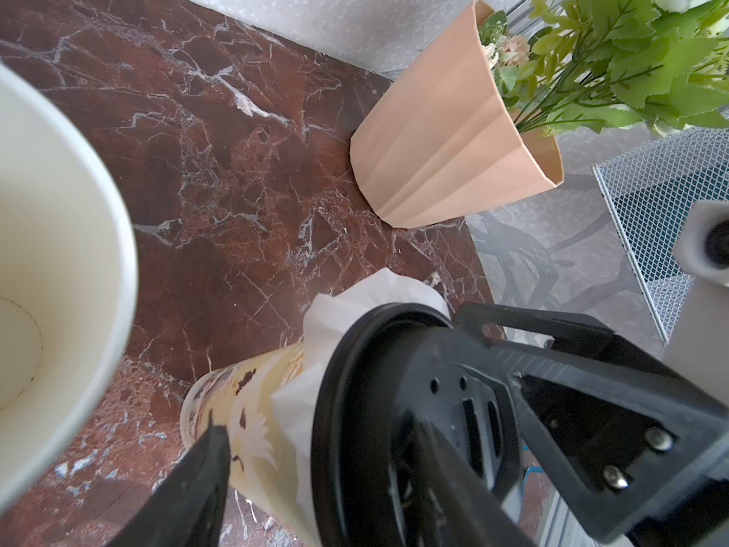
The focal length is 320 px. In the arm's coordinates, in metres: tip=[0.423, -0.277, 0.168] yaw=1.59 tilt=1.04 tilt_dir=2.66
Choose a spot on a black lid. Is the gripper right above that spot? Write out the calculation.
Black lid: pixel (408, 370)
Spot straight below the gripper: (318, 440)
Gap right in the image ≈ 0.011 m
Gap up in the image ≈ 0.017 m
Image right, in the arm's axes = (cos(yaw), sin(yaw)) = (cos(1.59), sin(1.59)) = (-0.019, 1.000)
Image up, in the arm's axes = (-sin(yaw), cos(yaw)) = (-1.000, -0.019)
Move = gap right × image right + gap up × image up = 0.011 × (-0.019, 1.000) + 0.017 × (-1.000, -0.019) = (-0.017, 0.011) m
Target = tip + move = (0.423, -0.277) + (-0.017, 0.011) = (0.406, -0.266) m
Length of the move = √((-0.017)² + 0.011²) = 0.02025 m
Lined up (within 0.02 m)? 0.02025 ≥ 0.02, so no
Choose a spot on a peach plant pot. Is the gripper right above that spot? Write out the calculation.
Peach plant pot: pixel (443, 160)
Spot straight below the gripper: (318, 440)
Gap right in the image ≈ 0.195 m
Gap up in the image ≈ 0.215 m
Image right, in the arm's axes = (cos(yaw), sin(yaw)) = (cos(1.59), sin(1.59)) = (-0.019, 1.000)
Image up, in the arm's axes = (-sin(yaw), cos(yaw)) = (-1.000, -0.019)
Move = gap right × image right + gap up × image up = 0.195 × (-0.019, 1.000) + 0.215 × (-1.000, -0.019) = (-0.219, 0.191) m
Target = tip + move = (0.423, -0.277) + (-0.219, 0.191) = (0.204, -0.086) m
Length of the move = √((-0.219)² + 0.191²) = 0.291 m
Lined up (within 0.02 m)? 0.291 ≥ 0.02, so no
